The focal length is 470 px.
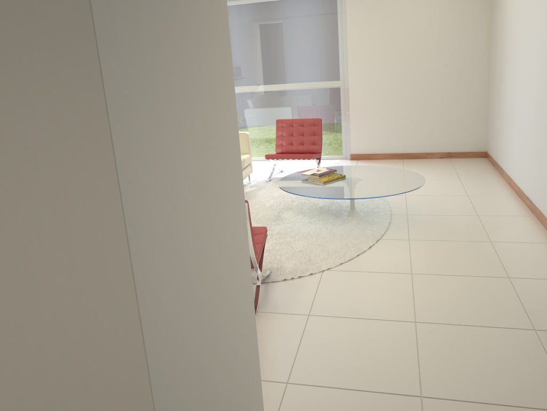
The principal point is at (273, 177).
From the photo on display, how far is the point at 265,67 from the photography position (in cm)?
776

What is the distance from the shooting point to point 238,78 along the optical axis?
7.91m

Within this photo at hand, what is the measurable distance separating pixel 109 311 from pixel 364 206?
4.50 meters

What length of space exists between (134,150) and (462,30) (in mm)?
6877

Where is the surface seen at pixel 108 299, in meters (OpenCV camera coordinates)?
(-0.38, 0.28, 1.09)

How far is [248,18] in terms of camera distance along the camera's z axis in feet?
25.0

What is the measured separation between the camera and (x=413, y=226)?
4696mm

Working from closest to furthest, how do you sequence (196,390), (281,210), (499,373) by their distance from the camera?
(196,390) → (499,373) → (281,210)

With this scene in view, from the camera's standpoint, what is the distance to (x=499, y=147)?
637 centimetres

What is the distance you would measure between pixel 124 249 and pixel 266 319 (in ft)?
7.69

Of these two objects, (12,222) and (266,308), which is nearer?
(12,222)

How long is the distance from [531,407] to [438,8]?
5912 mm

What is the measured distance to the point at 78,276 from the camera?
1.09 m

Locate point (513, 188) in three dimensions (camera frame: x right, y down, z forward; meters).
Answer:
(2.83, 0.13, 5.57)

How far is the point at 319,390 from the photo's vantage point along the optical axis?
250 cm

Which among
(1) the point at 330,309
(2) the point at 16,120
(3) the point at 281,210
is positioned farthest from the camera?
(3) the point at 281,210

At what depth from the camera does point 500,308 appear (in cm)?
314

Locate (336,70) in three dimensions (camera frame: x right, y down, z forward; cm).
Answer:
(100, -169, 750)

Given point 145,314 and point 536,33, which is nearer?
point 145,314

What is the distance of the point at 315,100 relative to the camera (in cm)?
770

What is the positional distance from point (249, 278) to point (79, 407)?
2.66ft

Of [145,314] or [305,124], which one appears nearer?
[145,314]

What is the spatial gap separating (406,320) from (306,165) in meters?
4.65
